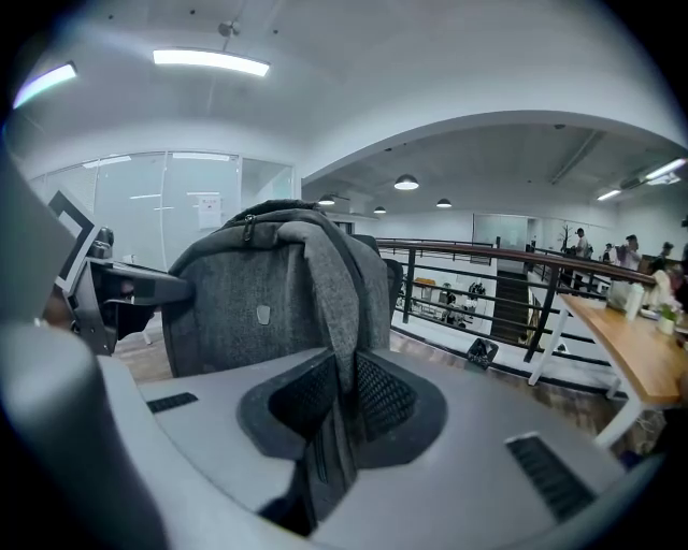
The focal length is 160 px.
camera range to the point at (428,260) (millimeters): 7223
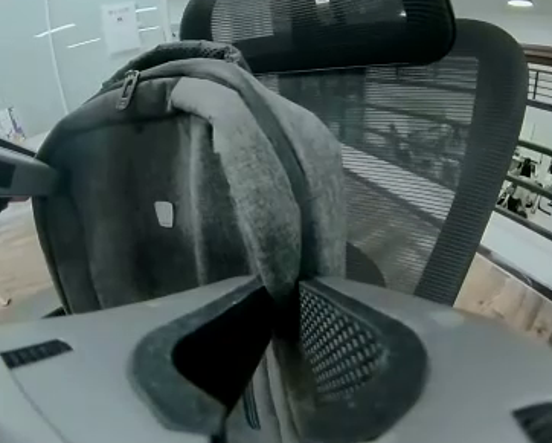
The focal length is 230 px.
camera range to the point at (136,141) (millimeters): 138
